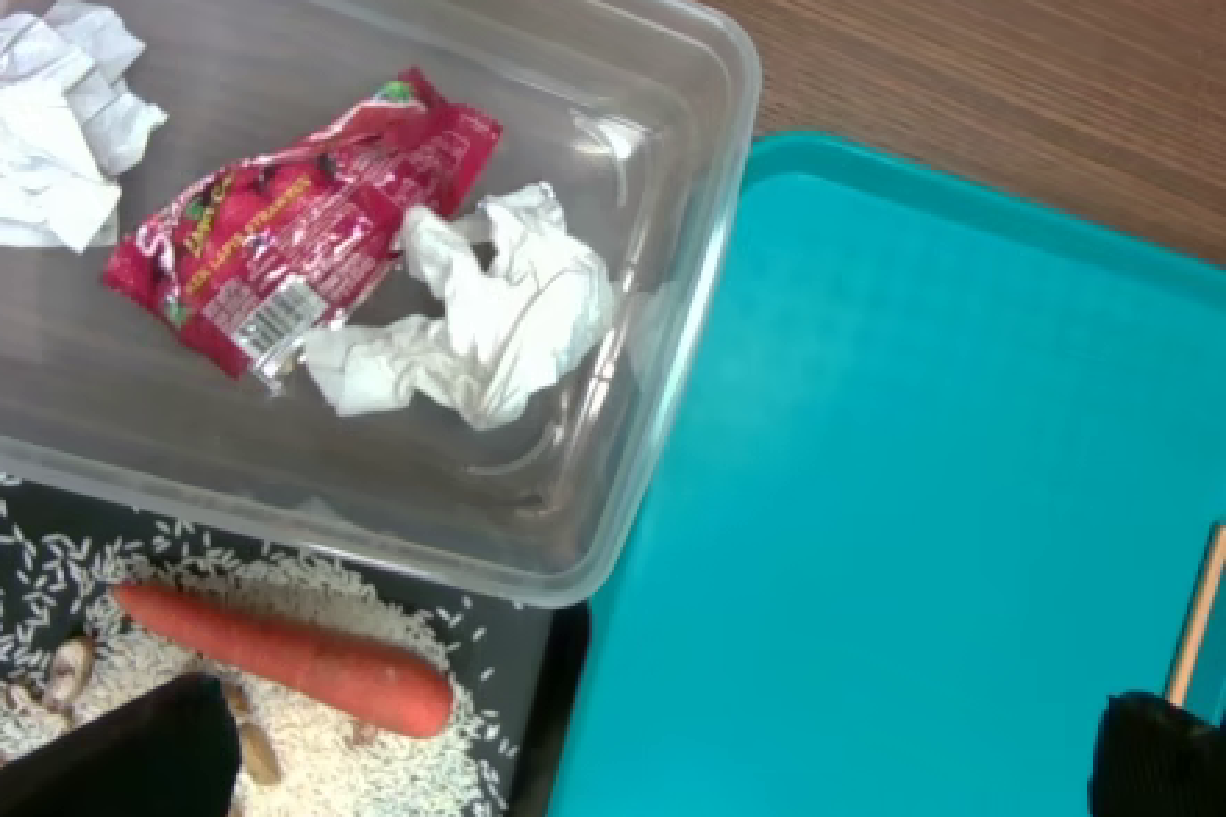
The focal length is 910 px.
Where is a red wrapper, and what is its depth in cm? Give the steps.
Position in the image: (259, 254)
Edges: (176, 331), (435, 91)
Apparent span = sqrt((435 - 176)**2 + (331 - 91)**2) = 353 px
Physical span ~ 12.2 cm
Depth = focal length * physical span / apparent span = 910 * 12.2 / 353 = 31.5 cm
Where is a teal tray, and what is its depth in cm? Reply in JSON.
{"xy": [1002, 393], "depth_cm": 40.1}
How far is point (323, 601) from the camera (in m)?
0.353
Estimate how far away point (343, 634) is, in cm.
34.7
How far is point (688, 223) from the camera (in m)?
0.304
